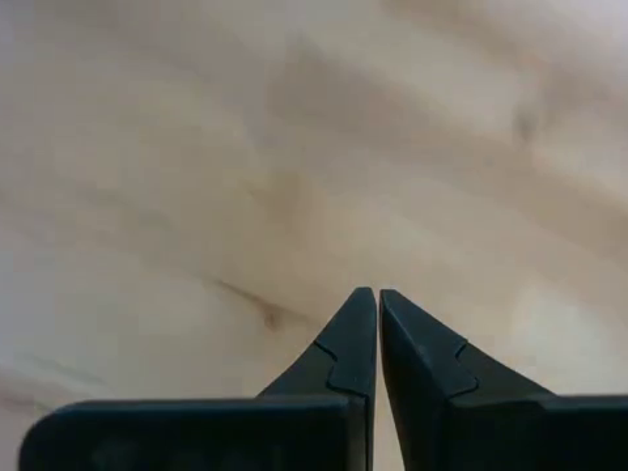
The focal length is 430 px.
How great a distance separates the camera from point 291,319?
149mm

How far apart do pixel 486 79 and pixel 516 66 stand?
0.02 m

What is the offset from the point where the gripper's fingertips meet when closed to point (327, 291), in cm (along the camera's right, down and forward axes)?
(-1.4, 0.1, 4.4)

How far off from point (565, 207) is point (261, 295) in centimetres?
12.7

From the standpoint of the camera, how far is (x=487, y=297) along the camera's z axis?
160 millimetres

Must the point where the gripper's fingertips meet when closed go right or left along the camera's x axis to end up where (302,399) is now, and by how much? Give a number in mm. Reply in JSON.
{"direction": "left", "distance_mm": 20}

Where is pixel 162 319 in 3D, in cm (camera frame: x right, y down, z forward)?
(-4.9, 2.8, 14.4)

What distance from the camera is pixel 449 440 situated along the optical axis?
60 millimetres

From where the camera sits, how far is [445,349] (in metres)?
0.07

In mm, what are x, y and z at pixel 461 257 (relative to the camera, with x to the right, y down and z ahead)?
(57, 8, 159)

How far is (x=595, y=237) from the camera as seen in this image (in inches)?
6.62

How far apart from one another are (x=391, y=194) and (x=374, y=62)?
5.1cm

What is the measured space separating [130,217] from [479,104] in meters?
0.14

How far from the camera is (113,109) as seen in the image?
0.483ft

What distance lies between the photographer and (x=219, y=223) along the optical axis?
5.86 inches

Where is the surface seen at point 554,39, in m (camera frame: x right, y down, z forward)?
(0.102, -0.083, 0.172)

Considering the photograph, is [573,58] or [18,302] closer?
[18,302]

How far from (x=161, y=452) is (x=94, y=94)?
14.2cm

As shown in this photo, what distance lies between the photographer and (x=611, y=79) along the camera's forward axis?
0.573 ft

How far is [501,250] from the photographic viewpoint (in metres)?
0.16

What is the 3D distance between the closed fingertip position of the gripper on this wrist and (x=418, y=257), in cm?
5.4

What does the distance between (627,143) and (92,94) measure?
0.21 metres

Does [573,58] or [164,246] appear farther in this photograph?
[573,58]

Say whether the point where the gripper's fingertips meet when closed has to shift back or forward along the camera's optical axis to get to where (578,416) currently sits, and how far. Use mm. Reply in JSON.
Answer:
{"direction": "back", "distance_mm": 74}
